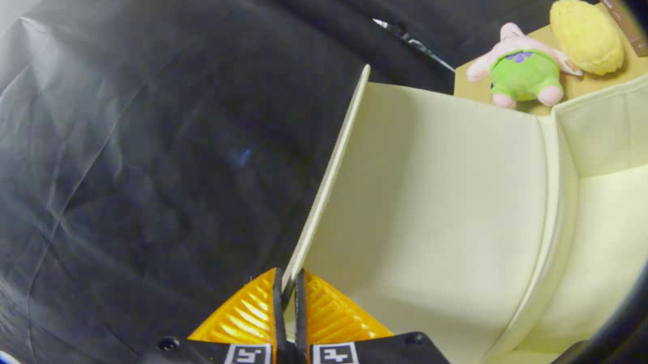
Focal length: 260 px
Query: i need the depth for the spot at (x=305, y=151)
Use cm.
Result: 50.4 cm
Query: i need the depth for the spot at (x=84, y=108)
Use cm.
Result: 32.4 cm
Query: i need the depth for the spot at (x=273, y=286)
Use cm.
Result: 12.5 cm
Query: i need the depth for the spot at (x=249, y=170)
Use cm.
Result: 45.3 cm
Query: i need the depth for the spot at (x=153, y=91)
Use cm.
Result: 39.0 cm
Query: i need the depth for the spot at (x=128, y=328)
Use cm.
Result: 30.3 cm
